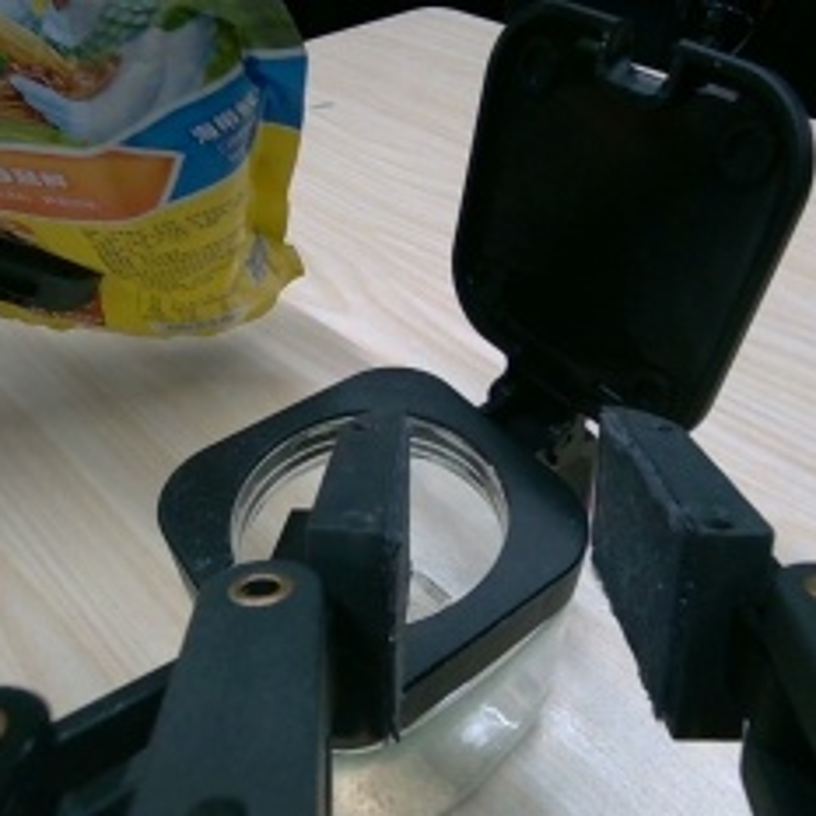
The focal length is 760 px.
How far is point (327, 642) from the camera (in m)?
0.066
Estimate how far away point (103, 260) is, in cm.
23.2
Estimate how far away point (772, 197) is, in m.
0.119
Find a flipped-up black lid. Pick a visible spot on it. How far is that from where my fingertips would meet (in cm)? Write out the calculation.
Where the fingertips would meet: at (500, 464), depth ~ 11.2 cm
Flipped-up black lid: at (639, 169), depth ~ 13.5 cm
Ahead = object depth - fingertip depth = 13.5 - 11.2 = 2.3 cm
Right of the fingertips ~ 2.7 cm
Down from the fingertips ~ -5.1 cm
Total distance = sqrt(ahead**2 + right**2 + down**2) = sqrt(2.3**2 + 2.7**2 + (-5.1)**2) = 6.2 cm
